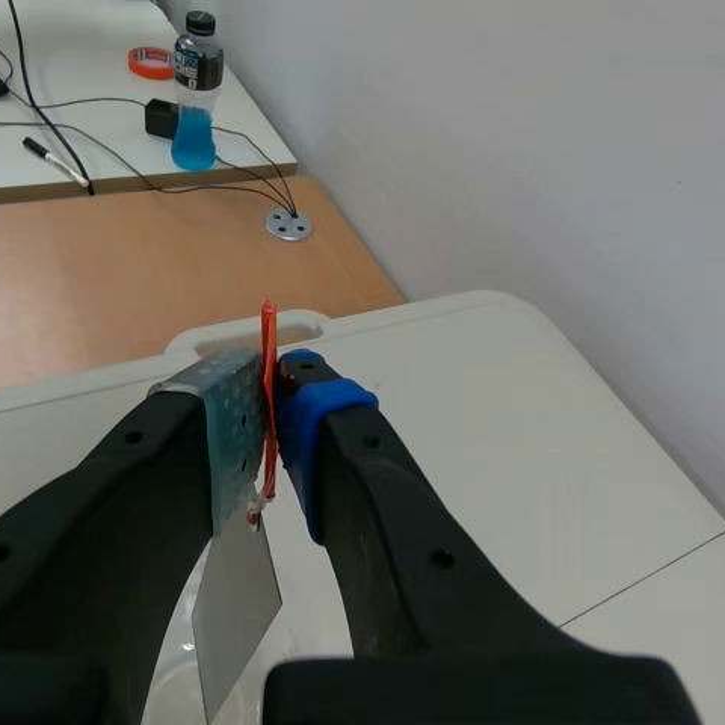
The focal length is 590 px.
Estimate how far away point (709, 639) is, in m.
0.395
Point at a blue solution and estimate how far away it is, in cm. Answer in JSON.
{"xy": [192, 147], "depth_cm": 92.2}
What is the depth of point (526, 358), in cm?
52.9
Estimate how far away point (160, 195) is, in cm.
89.3
